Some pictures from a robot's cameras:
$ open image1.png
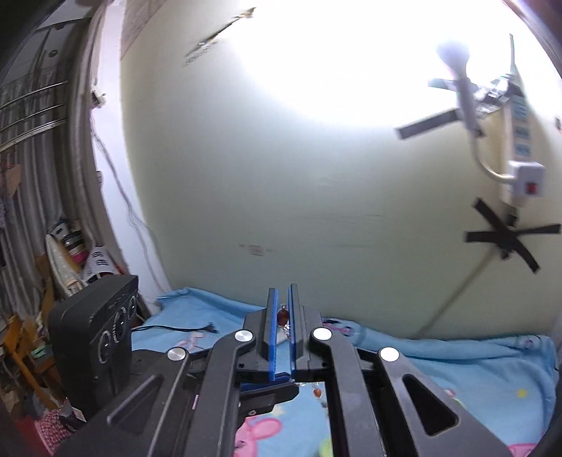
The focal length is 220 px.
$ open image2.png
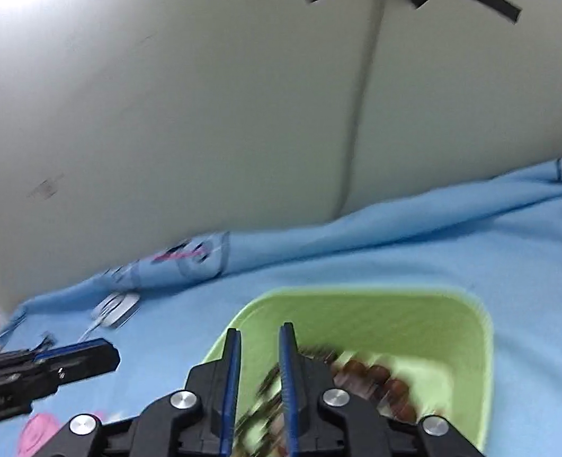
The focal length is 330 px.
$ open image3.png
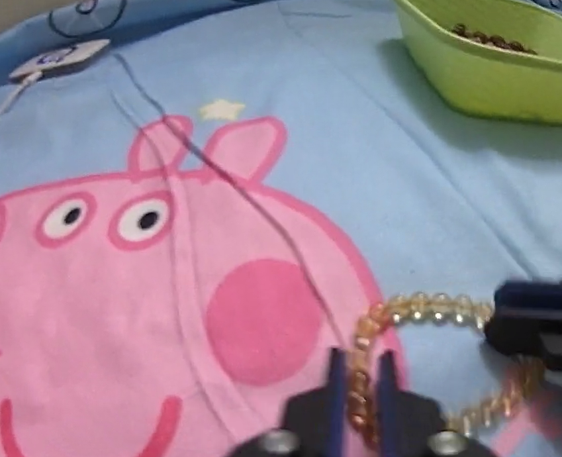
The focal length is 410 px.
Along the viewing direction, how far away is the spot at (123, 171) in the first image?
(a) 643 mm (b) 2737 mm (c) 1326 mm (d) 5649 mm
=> a
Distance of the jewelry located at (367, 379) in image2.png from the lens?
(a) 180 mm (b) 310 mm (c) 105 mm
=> a
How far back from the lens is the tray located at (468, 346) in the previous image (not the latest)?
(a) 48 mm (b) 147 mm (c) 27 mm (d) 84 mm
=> b
